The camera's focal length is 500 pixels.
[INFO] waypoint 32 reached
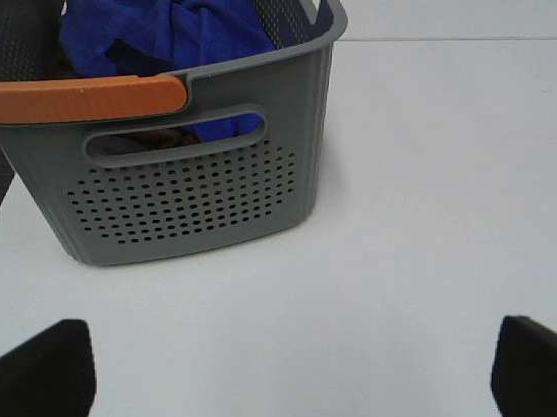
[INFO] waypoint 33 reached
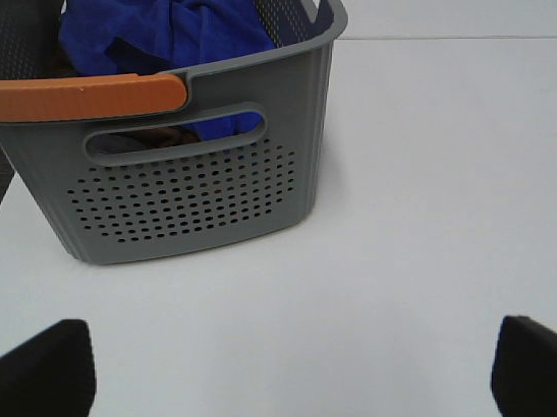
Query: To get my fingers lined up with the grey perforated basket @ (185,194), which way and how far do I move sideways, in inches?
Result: 3.1 inches to the left
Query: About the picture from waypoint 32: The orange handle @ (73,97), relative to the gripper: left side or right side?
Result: left
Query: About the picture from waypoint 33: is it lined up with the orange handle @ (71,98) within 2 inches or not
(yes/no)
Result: no
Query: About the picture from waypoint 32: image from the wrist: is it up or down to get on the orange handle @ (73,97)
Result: up
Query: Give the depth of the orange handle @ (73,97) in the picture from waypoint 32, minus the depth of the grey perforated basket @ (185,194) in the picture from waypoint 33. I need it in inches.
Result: -3.8 inches
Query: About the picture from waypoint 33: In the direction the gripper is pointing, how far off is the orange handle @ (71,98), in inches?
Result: 7.8 inches
